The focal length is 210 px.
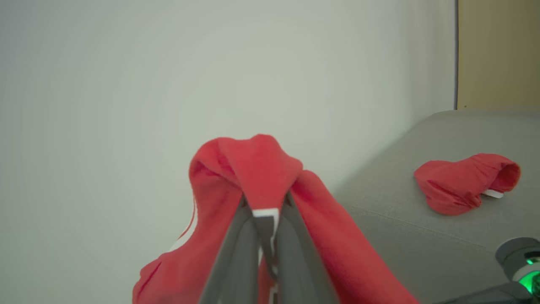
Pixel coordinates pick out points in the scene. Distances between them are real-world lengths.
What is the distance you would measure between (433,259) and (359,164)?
15.83 inches

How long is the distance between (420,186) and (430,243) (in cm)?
14.0

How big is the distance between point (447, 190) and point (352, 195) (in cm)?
23.1

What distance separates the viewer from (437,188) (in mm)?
443

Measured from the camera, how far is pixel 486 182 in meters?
0.381

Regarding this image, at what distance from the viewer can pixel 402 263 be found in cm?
46.8

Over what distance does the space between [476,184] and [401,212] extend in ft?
0.512

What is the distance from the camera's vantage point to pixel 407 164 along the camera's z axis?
63.6 cm

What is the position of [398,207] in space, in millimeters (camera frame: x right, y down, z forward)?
(314, 116, 500)

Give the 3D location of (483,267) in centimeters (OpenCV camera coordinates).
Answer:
(39.1, 19.8, 35.2)

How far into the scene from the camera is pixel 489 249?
0.351 m

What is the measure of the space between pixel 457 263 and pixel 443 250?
0.032 meters

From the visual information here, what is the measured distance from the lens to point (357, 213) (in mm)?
562

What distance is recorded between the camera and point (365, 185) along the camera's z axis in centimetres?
61.8

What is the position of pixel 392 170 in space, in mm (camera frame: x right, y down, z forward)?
(375, 30, 628)

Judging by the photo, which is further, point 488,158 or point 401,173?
point 401,173

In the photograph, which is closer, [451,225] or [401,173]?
[451,225]

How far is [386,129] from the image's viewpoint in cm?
83.7

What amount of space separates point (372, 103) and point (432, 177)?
40.0 cm

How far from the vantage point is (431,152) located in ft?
2.181
